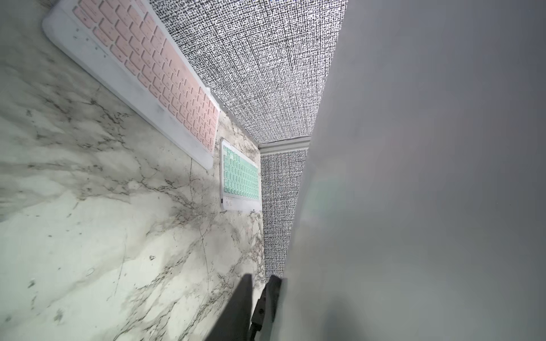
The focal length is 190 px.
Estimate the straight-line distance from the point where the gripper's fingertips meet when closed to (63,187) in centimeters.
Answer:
19.1

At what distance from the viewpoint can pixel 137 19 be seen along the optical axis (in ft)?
0.78

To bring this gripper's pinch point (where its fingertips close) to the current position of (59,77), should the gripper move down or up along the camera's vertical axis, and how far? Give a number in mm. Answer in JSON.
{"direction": "up", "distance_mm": 127}

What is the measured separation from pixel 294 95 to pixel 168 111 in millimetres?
328

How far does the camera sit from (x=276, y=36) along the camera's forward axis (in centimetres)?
35.0

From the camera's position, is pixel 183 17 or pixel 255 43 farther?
pixel 255 43

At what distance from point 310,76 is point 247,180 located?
0.31 meters

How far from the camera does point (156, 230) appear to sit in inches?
9.37

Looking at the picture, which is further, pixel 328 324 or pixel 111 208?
pixel 111 208

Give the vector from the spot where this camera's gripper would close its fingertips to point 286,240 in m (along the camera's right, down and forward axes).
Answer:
(0.028, 0.180, 0.610)

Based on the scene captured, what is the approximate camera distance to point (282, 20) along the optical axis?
0.32 metres

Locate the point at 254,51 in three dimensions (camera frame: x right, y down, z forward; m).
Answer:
(-0.048, -0.225, 0.375)

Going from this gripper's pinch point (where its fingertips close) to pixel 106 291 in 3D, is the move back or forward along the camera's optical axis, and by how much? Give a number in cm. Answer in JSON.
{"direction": "forward", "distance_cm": 8.2}

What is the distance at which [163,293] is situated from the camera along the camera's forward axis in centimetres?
23.9

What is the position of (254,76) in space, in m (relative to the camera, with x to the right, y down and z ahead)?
(-0.057, -0.207, 0.434)

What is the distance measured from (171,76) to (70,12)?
118mm

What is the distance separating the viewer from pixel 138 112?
22.8cm

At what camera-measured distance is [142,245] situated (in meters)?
0.22

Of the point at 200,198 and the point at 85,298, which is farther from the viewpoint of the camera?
the point at 200,198

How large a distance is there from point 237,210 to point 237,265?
11.9 centimetres

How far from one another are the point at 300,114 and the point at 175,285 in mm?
511

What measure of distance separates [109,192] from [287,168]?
0.60m

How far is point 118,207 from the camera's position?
19.7 cm

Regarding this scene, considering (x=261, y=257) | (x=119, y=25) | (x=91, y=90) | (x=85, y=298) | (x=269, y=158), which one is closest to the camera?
(x=85, y=298)

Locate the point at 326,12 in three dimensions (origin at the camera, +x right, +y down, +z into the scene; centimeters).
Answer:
(8.0, -25.3, 32.0)

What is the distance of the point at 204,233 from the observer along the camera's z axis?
1.098ft

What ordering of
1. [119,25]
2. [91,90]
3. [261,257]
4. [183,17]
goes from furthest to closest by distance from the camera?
1. [261,257]
2. [183,17]
3. [119,25]
4. [91,90]
